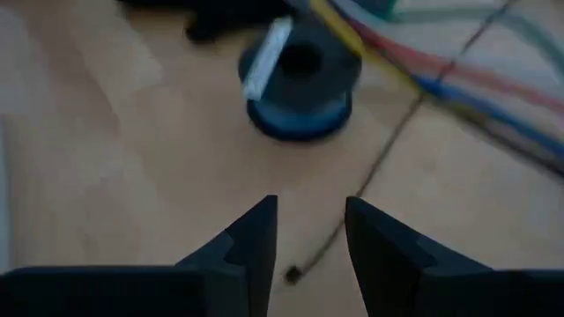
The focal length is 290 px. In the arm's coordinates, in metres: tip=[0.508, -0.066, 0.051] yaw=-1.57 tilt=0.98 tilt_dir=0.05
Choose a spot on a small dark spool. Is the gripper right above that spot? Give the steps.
Small dark spool: pixel (300, 79)
Going straight down, the gripper lands at: (311, 243)
Offset right in the picture: about -0.003 m
Offset up in the picture: about 0.075 m
Picture right, in the arm's axes = (cos(yaw), sin(yaw)) = (cos(-1.57), sin(-1.57)) = (0.001, -1.000)
Picture up, in the arm's axes = (-sin(yaw), cos(yaw)) = (1.000, 0.001)
Move = offset right * picture right + offset up * picture up = -0.003 * (0.001, -1.000) + 0.075 * (1.000, 0.001) = (0.075, 0.003) m
New position = tip + move = (0.508, -0.066) + (0.075, 0.003) = (0.583, -0.063) m
Length of the move = sqrt(0.075^2 + 0.003^2) = 0.075 m
Lined up (within 0.02 m)? 0.075 >= 0.02, so no
